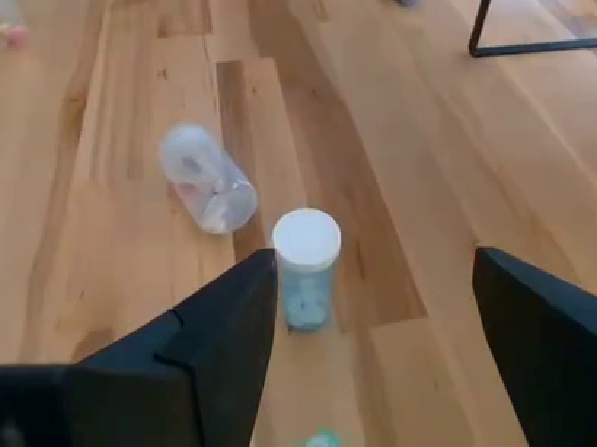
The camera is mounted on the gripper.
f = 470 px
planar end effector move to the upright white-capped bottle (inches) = 0.9 left / 1.5 down
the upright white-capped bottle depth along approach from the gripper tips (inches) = 2.4
